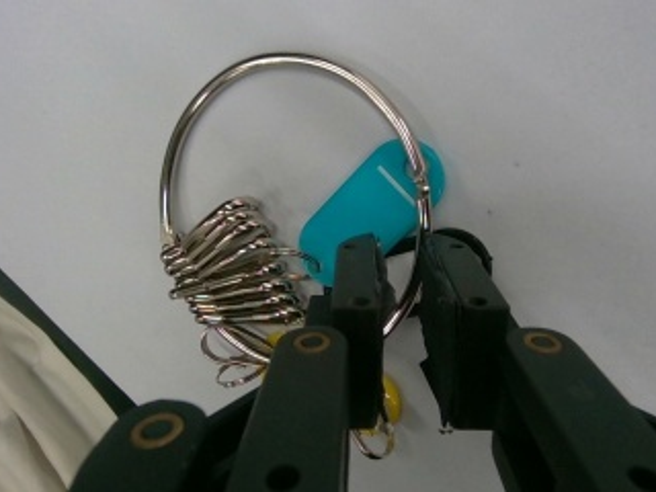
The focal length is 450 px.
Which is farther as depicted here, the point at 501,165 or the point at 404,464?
the point at 404,464

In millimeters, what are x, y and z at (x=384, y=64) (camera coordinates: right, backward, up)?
(15, -115, 47)

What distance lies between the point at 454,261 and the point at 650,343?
0.211 feet

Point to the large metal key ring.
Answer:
[236, 87]

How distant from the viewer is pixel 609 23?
0.095 meters

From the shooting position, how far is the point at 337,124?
4.85 inches

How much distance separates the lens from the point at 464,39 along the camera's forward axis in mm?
107

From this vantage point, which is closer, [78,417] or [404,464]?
[404,464]

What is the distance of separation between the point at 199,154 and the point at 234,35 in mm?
37

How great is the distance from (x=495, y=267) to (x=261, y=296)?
0.066 meters

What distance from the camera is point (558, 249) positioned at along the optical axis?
10.9cm

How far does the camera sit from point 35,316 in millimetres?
281

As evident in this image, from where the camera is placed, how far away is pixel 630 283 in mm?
105

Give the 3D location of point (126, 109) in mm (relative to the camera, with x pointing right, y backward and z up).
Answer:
(-65, -148, 44)

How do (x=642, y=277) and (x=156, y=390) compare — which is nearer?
(x=642, y=277)

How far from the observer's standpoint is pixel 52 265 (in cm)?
17.7

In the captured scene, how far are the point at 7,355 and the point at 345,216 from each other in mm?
268

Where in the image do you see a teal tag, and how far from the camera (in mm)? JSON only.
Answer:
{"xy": [374, 206], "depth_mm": 118}

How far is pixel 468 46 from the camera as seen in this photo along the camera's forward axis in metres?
0.106
